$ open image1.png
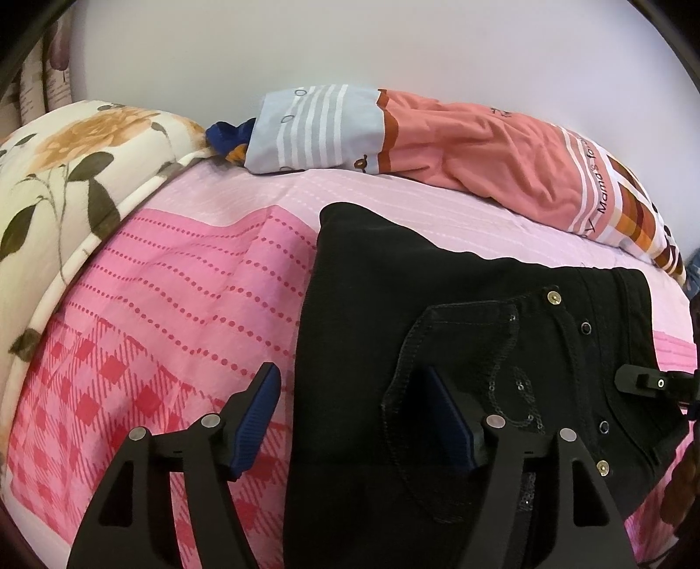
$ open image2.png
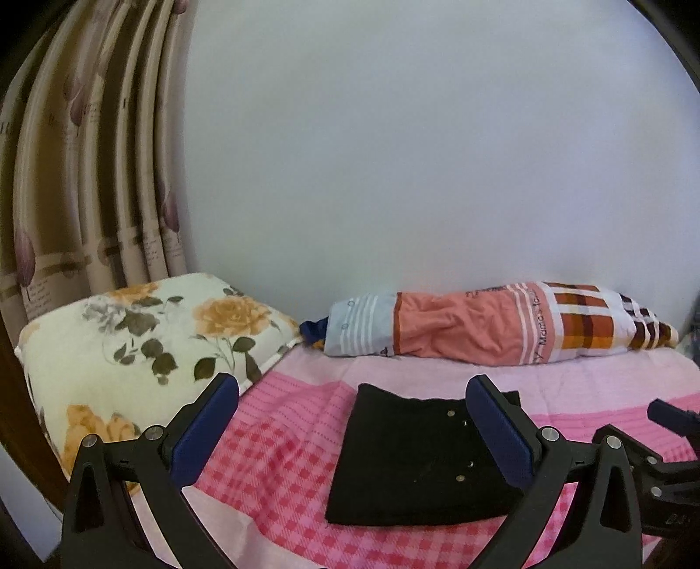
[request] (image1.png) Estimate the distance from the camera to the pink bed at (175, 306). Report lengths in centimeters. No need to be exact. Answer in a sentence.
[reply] The z-distance from the camera to the pink bed at (175, 306) is 14 cm.
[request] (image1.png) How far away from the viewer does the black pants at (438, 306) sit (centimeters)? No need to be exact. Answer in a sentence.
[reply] The black pants at (438, 306) appear at a camera distance of 12 cm.
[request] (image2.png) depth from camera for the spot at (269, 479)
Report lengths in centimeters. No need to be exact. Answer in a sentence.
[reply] From the lens, the spot at (269, 479) is about 28 cm away.
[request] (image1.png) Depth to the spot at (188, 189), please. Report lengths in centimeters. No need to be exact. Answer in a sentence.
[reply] The z-distance from the camera to the spot at (188, 189) is 23 cm.
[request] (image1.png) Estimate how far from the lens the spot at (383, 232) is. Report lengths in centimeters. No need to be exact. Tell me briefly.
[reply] The spot at (383, 232) is at a depth of 13 cm.
